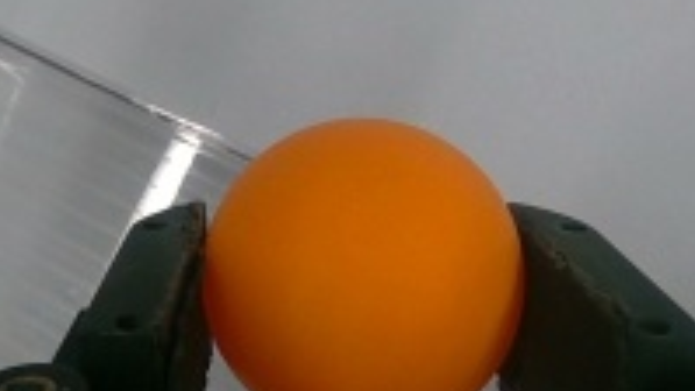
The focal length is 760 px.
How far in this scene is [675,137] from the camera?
0.803 ft

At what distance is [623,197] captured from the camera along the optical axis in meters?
0.245

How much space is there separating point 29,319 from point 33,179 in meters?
0.051

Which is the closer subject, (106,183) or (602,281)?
(602,281)

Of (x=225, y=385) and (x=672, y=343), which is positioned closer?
(x=672, y=343)

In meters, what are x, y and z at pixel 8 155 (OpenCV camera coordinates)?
(-0.124, -0.015, 0.270)

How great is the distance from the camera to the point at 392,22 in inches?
10.16

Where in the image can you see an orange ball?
(361, 277)

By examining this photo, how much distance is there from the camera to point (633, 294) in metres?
0.079

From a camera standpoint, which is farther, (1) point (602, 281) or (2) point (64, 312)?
(2) point (64, 312)

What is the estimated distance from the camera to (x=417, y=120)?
0.836 feet

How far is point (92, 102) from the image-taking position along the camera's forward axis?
267 mm

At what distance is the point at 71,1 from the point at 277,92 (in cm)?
8.6

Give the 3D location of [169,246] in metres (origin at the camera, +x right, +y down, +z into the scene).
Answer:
(-0.022, 0.006, 0.090)

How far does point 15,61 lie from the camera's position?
27.2 centimetres

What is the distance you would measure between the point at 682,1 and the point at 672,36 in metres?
0.011

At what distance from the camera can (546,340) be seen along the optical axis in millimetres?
88

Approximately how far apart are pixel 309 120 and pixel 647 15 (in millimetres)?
113
